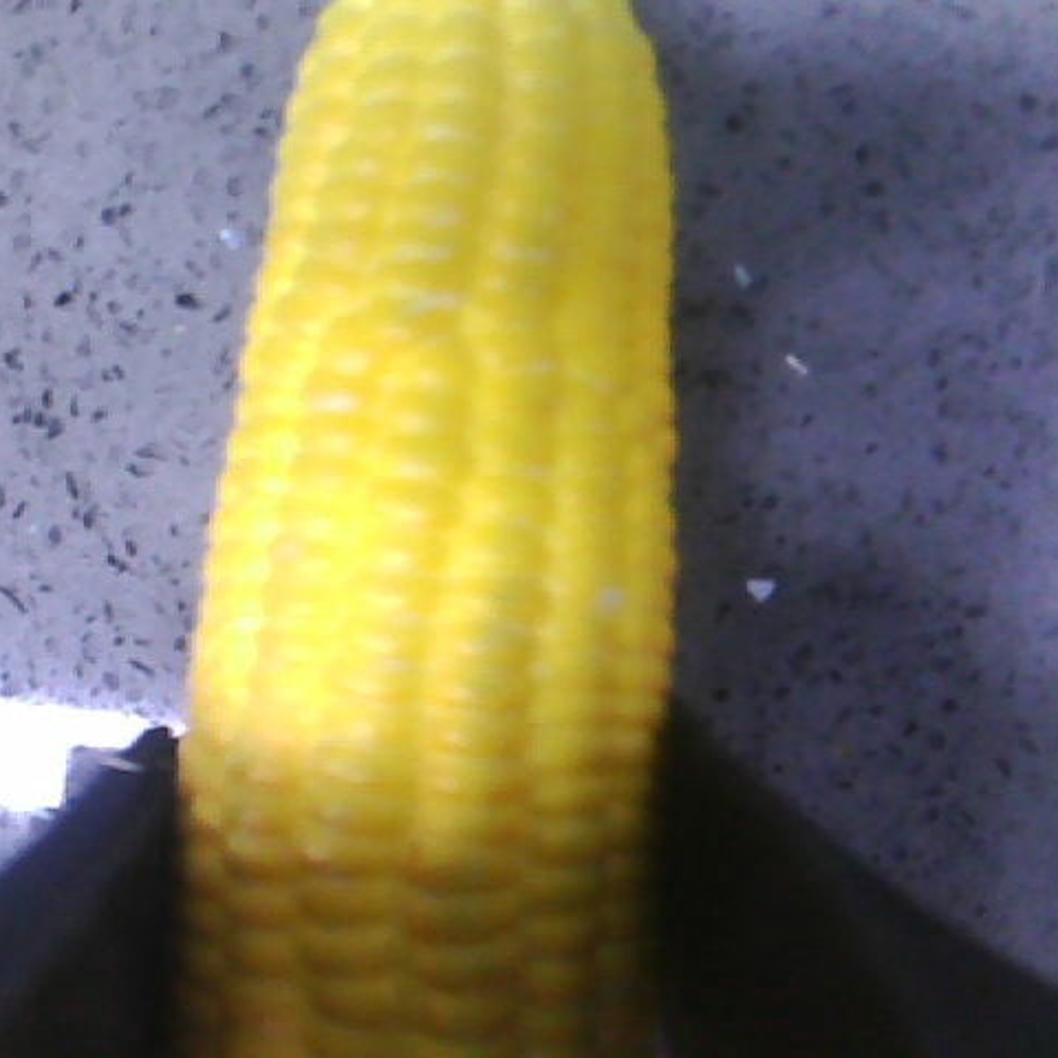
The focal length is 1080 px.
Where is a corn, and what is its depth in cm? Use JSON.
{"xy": [428, 677], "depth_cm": 8.7}
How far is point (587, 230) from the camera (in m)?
0.10
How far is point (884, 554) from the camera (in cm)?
13.1
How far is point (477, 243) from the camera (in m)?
0.09
